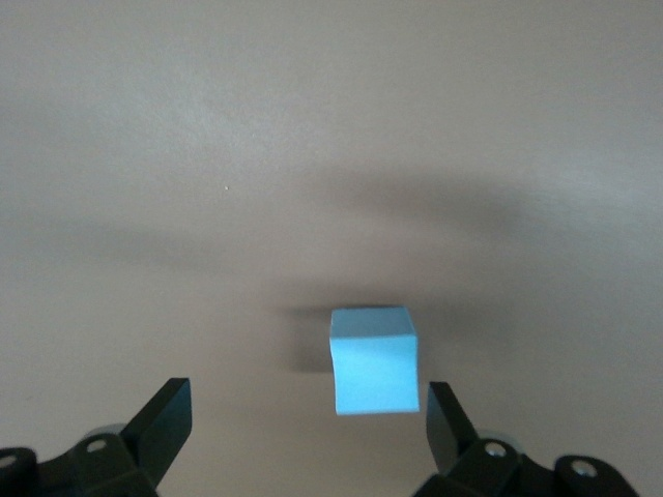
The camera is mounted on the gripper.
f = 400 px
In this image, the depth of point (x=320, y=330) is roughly 33.8 cm.
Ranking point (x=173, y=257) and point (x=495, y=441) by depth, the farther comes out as point (x=173, y=257).
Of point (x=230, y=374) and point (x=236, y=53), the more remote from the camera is point (x=230, y=374).
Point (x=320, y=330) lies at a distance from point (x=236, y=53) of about 22.5 cm.
